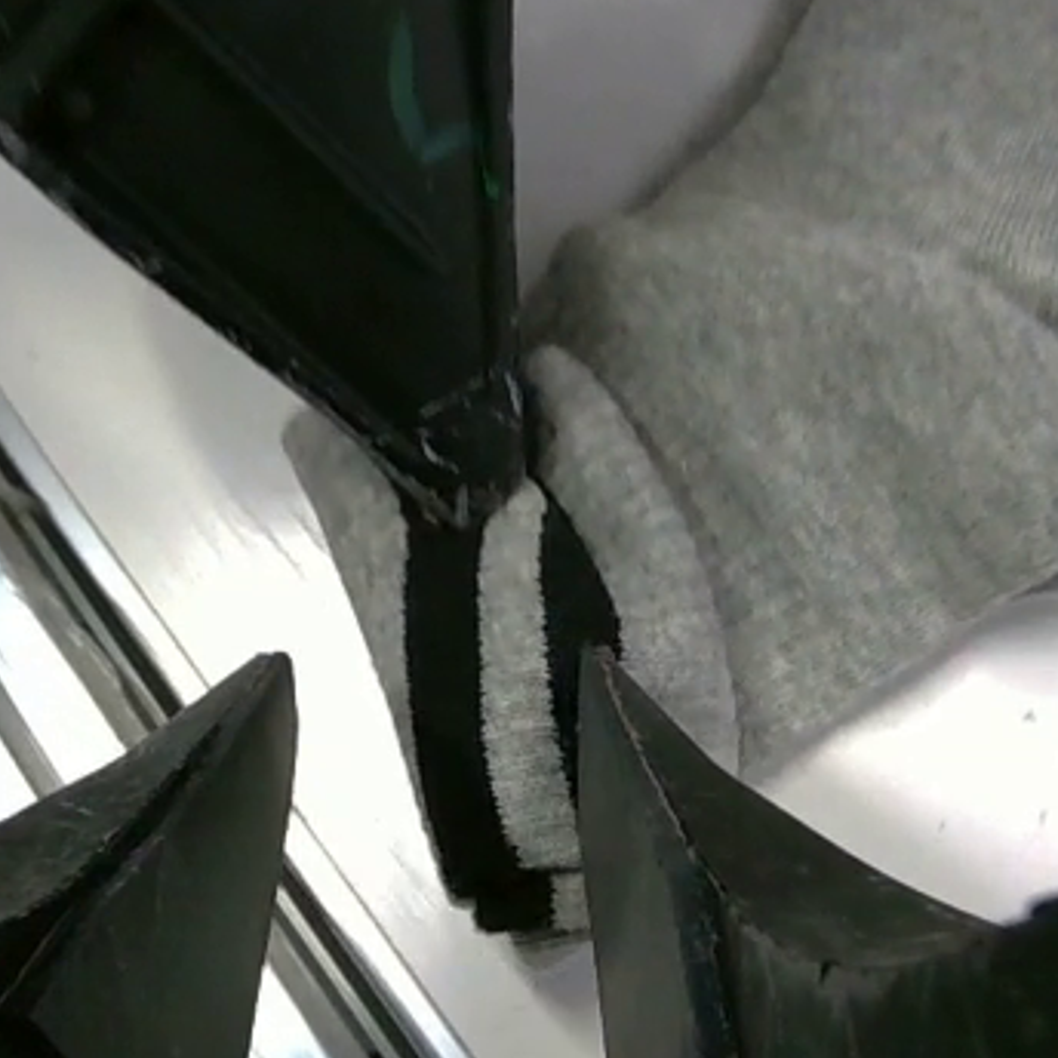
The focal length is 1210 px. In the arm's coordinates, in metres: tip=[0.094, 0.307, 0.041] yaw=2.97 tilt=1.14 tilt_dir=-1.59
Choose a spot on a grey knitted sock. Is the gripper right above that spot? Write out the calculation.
Grey knitted sock: pixel (979, 330)
Spot straight below the gripper: (437, 692)
Gap right in the image ≈ 0.070 m
Gap up in the image ≈ 0.053 m
Image right, in the arm's axes = (cos(yaw), sin(yaw)) = (cos(2.97), sin(2.97)) = (-0.985, 0.171)
Image up, in the arm's axes = (-sin(yaw), cos(yaw)) = (-0.171, -0.985)
Move = gap right × image right + gap up × image up = 0.070 × (-0.985, 0.171) + 0.053 × (-0.171, -0.985) = (-0.078, -0.040) m
Target = tip + move = (0.094, 0.307) + (-0.078, -0.040) = (0.016, 0.267) m
Distance to move = √((-0.078)² + (-0.040)²) = 0.088 m
Lined up (within 0.02 m)? 0.088 ≥ 0.02, so no
